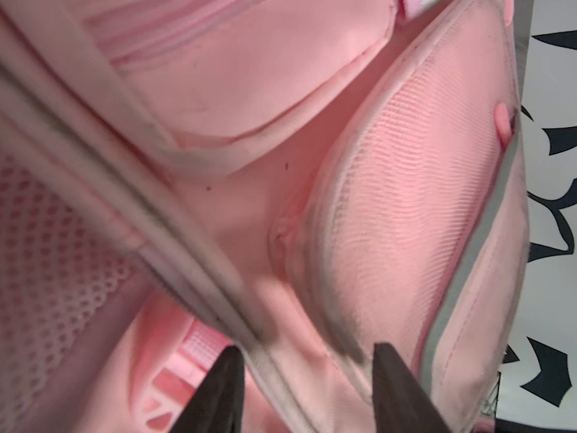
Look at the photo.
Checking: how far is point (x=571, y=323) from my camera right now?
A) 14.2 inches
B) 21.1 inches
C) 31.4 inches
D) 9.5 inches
B)
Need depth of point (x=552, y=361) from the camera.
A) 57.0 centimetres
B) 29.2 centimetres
A)
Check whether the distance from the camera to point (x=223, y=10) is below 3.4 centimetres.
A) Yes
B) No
B)
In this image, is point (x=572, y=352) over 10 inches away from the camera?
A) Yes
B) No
A)
